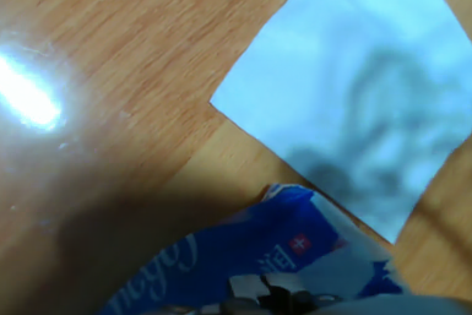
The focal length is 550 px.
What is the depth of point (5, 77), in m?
0.233
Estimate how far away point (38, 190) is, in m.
0.238
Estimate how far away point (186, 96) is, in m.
0.251
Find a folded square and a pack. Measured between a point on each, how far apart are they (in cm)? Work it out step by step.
Folded square: at (362, 83), depth ≈ 26.9 cm
Pack: at (221, 267), depth ≈ 22.6 cm
Gap in the image plane ≈ 10.9 cm
Depth gap = 26.9 − 22.6 = 4.3 cm
Distance = √(gap in the image plane² + depth gap²) = √(10.9² + 4.3²) = 11.7 cm
